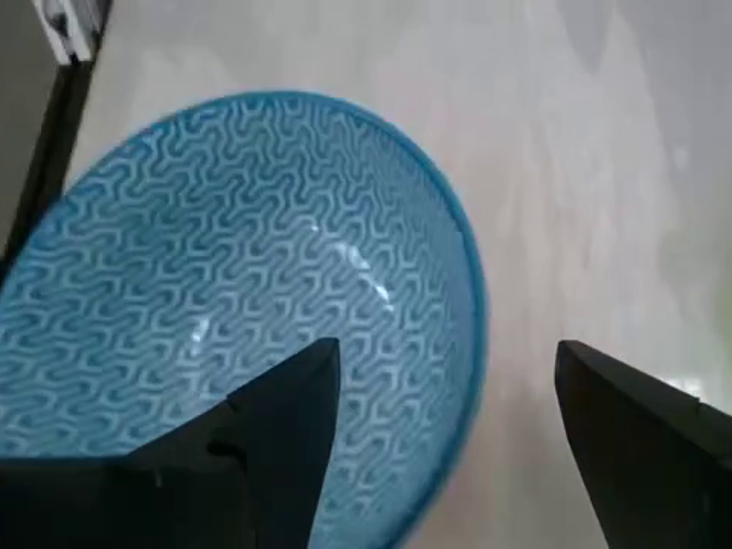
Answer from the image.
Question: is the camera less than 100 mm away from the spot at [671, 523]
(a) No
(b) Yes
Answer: (b)

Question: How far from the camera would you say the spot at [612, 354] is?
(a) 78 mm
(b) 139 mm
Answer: (b)

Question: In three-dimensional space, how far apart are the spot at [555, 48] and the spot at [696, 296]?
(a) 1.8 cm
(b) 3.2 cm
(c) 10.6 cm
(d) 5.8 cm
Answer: (c)

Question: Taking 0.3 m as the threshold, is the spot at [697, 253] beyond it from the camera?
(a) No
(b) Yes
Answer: (a)

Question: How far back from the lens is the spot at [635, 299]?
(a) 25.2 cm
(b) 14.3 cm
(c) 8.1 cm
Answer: (b)

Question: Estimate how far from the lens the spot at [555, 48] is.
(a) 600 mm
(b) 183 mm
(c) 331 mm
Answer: (b)

